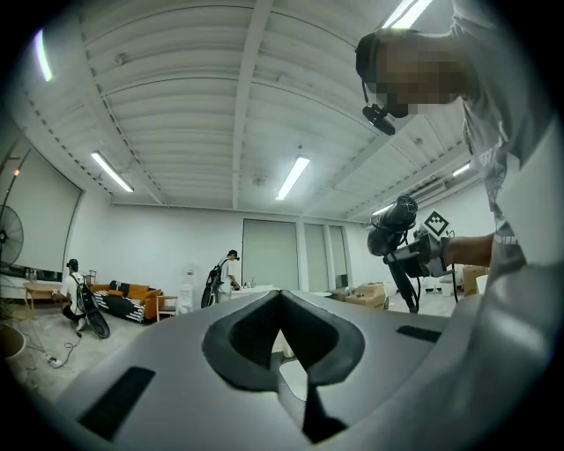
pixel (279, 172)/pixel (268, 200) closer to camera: pixel (279, 172)
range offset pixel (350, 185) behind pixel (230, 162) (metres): 0.7
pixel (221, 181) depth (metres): 2.4
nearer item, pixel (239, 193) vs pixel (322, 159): pixel (322, 159)
